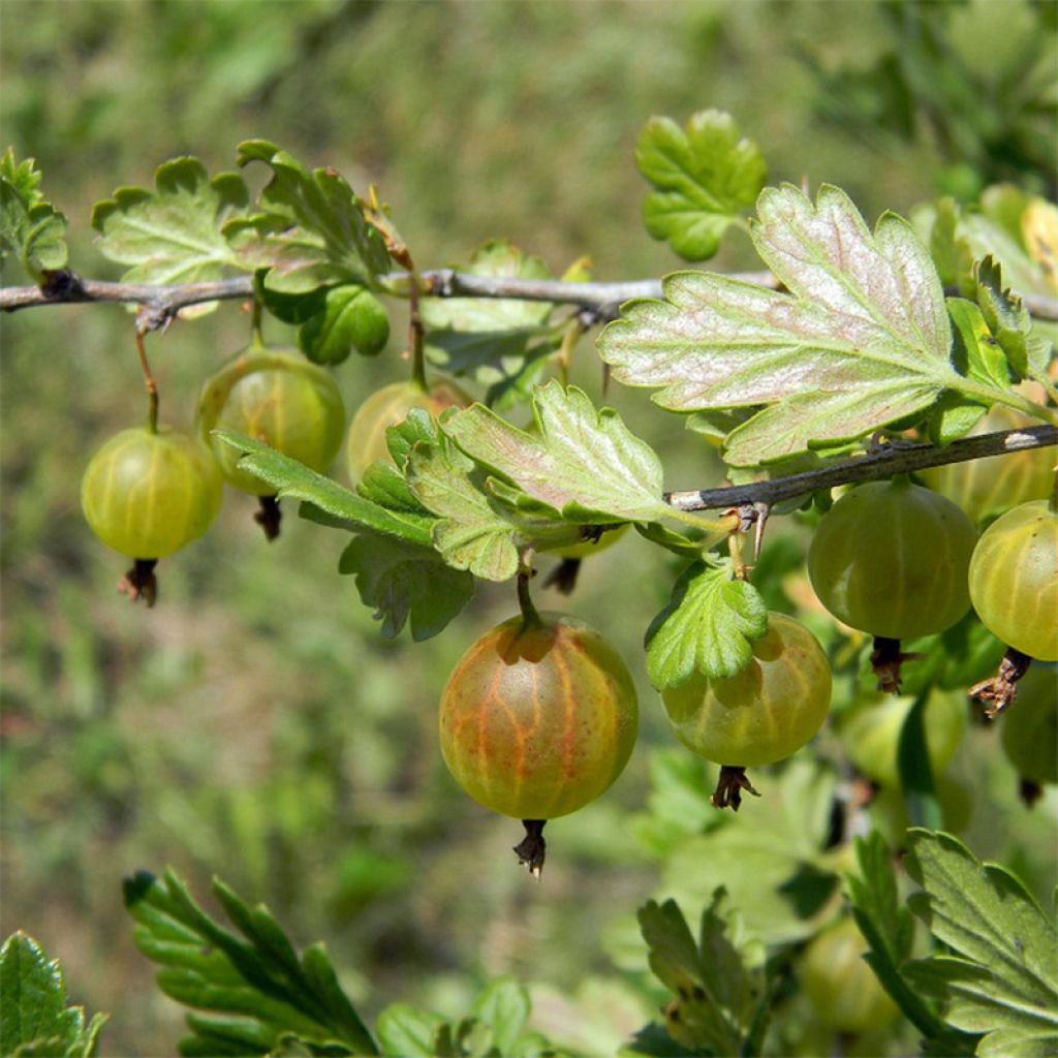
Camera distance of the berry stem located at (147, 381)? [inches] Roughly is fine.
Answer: About 8 inches.
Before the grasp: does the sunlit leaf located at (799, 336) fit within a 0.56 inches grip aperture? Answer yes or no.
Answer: No.
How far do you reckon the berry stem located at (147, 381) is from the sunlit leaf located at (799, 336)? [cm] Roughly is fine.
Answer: About 7 centimetres.
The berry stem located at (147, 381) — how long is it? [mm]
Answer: About 12 millimetres.
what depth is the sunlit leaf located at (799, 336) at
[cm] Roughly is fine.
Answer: About 17 centimetres.
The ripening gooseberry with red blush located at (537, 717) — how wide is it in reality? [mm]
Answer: About 17 millimetres.
